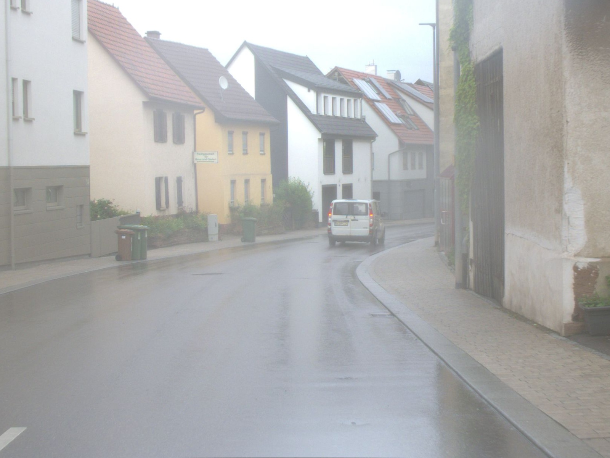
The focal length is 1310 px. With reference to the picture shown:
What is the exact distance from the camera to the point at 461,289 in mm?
23617

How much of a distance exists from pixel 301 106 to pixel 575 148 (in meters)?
64.3

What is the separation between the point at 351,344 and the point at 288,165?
211 ft

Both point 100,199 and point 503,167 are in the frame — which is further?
point 100,199

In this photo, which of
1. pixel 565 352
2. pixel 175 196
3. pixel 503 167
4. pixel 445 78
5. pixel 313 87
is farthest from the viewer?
pixel 313 87

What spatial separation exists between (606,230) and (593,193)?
44 cm

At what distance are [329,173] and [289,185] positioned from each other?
4.00m

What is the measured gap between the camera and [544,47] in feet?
54.1

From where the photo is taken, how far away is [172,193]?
174ft

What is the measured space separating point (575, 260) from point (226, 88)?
5189 centimetres

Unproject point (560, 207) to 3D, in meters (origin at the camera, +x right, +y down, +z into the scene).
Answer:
(3.04, -0.25, 15.58)

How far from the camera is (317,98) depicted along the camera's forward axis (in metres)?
79.3

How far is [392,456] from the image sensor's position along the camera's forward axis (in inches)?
323

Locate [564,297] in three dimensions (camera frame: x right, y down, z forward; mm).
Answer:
(3061, 799, 15490)

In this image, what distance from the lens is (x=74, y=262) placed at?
35.9 m

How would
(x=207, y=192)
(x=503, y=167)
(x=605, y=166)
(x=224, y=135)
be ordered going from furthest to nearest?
(x=224, y=135) → (x=207, y=192) → (x=503, y=167) → (x=605, y=166)

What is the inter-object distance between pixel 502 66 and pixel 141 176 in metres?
31.9

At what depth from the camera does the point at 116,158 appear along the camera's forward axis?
166 ft

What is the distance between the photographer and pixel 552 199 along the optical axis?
53.2 feet

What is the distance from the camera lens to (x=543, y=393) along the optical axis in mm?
10828

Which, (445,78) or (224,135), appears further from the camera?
(224,135)

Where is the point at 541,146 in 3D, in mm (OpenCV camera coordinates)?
(3054, -1054, 16879)

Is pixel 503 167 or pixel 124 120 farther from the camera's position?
pixel 124 120
